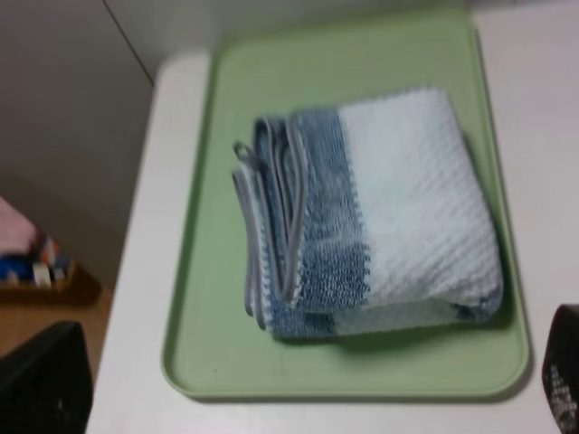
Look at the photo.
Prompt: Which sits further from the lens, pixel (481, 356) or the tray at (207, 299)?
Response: tray at (207, 299)

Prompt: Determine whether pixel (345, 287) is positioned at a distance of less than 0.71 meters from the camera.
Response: Yes

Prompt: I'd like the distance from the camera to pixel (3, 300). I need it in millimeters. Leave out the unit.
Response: 1401

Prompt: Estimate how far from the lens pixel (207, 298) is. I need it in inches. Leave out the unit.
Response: 16.7

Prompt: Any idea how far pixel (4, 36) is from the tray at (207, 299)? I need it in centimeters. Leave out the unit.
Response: 34.0

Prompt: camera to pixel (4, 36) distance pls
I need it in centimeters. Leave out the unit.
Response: 53.7

